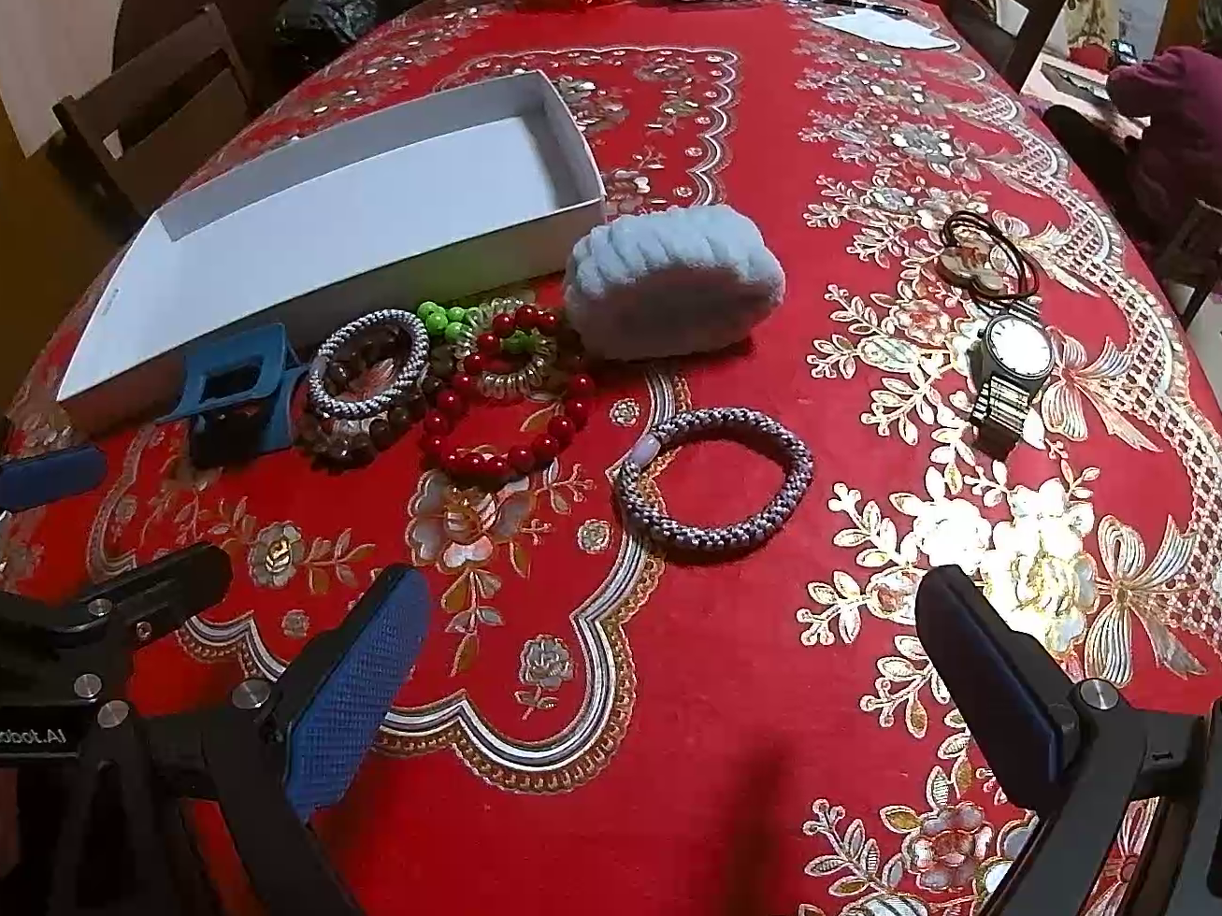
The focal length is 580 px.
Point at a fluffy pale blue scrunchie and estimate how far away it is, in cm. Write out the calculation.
Pixel: (682, 279)
Edges: (565, 299), (780, 266)
Size in pixels = sqrt((780 - 565)^2 + (299 - 266)^2) = 218 px
Physical size ≈ 8.0 cm
Depth = focal length * physical size / size in pixels = 580 * 8.0 / 218 = 21.3 cm
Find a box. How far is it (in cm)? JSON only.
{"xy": [464, 191], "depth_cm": 31.7}
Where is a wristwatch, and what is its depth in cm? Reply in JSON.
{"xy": [1014, 351], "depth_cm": 21.1}
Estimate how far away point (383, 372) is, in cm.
23.1
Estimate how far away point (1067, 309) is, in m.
0.245
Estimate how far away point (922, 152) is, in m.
0.343
